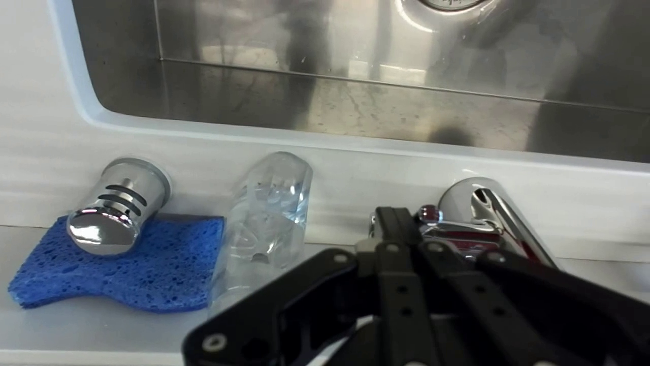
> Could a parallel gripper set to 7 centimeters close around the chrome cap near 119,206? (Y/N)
Y.
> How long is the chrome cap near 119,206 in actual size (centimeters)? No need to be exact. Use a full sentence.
In the real world, the longest dimension of the chrome cap near 119,206 is about 7 centimeters.
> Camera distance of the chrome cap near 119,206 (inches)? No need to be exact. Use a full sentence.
The distance from the camera to the chrome cap near 119,206 is 9 inches.
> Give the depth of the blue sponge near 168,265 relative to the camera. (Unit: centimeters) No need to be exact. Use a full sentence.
From the viewpoint of this photo, the blue sponge near 168,265 is 24 centimeters away.
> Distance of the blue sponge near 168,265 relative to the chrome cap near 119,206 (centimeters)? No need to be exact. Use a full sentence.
The segment joining the chrome cap near 119,206 and the blue sponge near 168,265 has a length of 5 centimeters.
